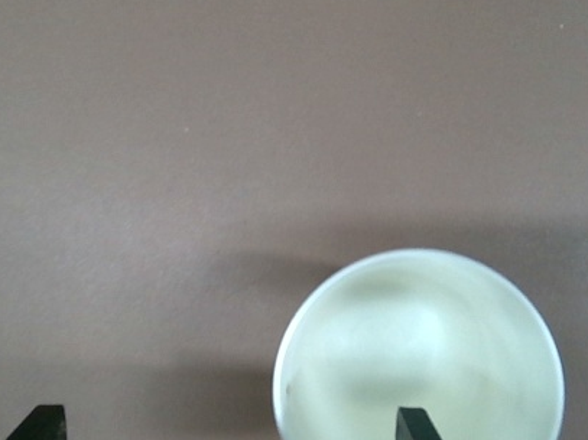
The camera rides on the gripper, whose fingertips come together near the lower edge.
The cup @ column 426, row 329 is positioned to the gripper's right.
To be level with the cup @ column 426, row 329, the gripper must still advance 6.3 centimetres.
